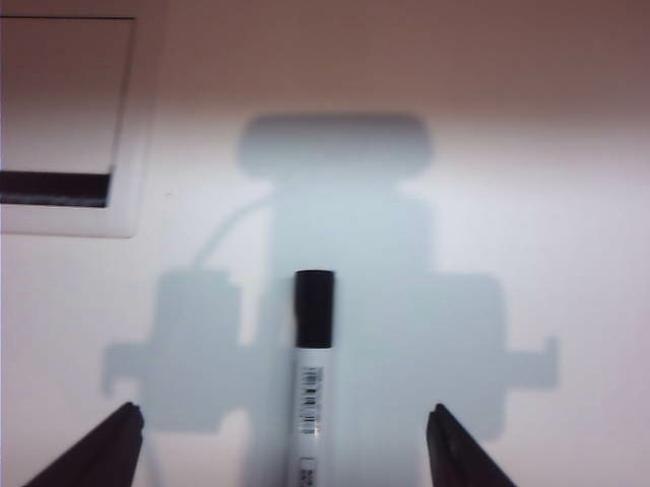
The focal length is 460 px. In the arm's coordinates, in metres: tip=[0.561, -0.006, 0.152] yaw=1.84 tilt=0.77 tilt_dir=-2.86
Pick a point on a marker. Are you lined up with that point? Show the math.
Marker: at (310, 466)
Where the gripper would land if it went straight down: (313, 387)
Gap right in the picture ≈ -0.001 m
Gap up in the picture ≈ -0.029 m
Picture right, in the arm's axes = (cos(yaw), sin(yaw)) = (cos(1.84), sin(1.84)) = (-0.266, 0.964)
Picture up, in the arm's axes = (-sin(yaw), cos(yaw)) = (-0.964, -0.266)
Move = gap right × picture right + gap up × picture up = -0.001 × (-0.266, 0.964) + (-0.029) × (-0.964, -0.266) = (0.028, 0.007) m
New position = tip + move = (0.561, -0.006) + (0.028, 0.007) = (0.589, 0.001) m
Distance to move = √(0.028² + 0.007²) = 0.029 m
Lined up (within 0.02 m)? 0.029 ≥ 0.02, so no
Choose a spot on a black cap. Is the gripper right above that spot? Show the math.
Black cap: at (315, 284)
Where the gripper would land if it went straight down: (313, 387)
Gap right in the picture ≈ 0.000 m
Gap up in the picture ≈ 0.040 m
Picture right, in the arm's axes = (cos(yaw), sin(yaw)) = (cos(1.84), sin(1.84)) = (-0.266, 0.964)
Picture up, in the arm's axes = (-sin(yaw), cos(yaw)) = (-0.964, -0.266)
Move = gap right × picture right + gap up × picture up = 0.000 × (-0.266, 0.964) + 0.040 × (-0.964, -0.266) = (-0.039, -0.011) m
New position = tip + move = (0.561, -0.006) + (-0.039, -0.011) = (0.522, -0.017) m
Distance to move = √((-0.039)² + (-0.011)²) = 0.041 m
Lined up (within 0.02 m)? 0.041 ≥ 0.02, so no
